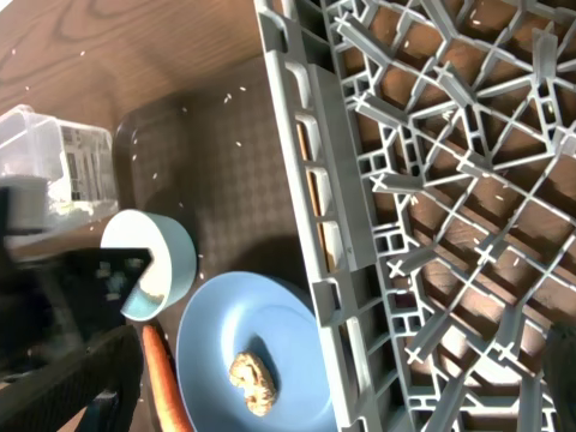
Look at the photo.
Suppose the light blue cup at (137, 228) is slid to the left in the camera's view while the gripper stays still. Relative to the gripper, is the light blue cup at (137, 228) moving toward it or away from it?
[a] away from it
[b] toward it
a

Select false or true: in the wrist camera view, the gripper is to the right of the light blue cup at (137, 228).
[a] true
[b] false
a

